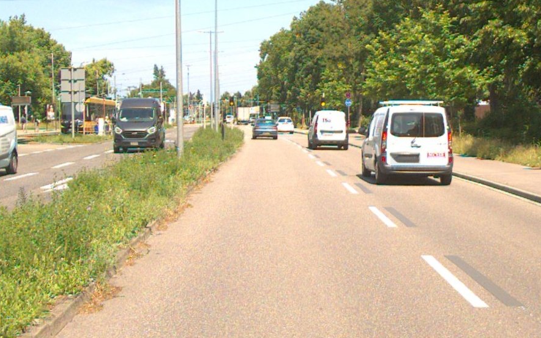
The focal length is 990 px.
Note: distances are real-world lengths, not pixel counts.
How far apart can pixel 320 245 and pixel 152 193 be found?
454cm

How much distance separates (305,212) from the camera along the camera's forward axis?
1574 cm

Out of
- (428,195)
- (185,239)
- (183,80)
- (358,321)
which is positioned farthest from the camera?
(183,80)

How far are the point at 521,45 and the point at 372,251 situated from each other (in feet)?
110

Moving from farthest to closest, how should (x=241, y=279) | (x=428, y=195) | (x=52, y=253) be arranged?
1. (x=428, y=195)
2. (x=241, y=279)
3. (x=52, y=253)

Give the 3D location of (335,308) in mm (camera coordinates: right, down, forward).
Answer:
(523, 1061, 7951)

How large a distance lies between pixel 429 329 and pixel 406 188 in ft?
47.7

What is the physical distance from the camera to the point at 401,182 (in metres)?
22.9

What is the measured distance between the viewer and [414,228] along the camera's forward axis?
45.3ft

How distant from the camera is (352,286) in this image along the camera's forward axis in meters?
8.99

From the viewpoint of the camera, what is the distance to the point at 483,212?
52.6 feet

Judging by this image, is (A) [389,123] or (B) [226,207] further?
(A) [389,123]

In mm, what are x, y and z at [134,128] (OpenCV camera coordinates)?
(-5969, -1692, 43564)

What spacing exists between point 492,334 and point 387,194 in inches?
491

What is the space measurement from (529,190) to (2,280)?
1455 cm

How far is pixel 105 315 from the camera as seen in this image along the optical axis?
301 inches

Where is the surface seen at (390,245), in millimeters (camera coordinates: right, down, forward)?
(1436, 870, 11844)

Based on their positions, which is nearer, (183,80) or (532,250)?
(532,250)

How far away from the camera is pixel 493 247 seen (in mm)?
11729

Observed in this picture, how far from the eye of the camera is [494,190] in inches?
817

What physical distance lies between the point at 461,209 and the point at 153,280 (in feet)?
28.4

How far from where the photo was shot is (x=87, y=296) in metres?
8.05

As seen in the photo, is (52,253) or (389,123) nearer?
(52,253)
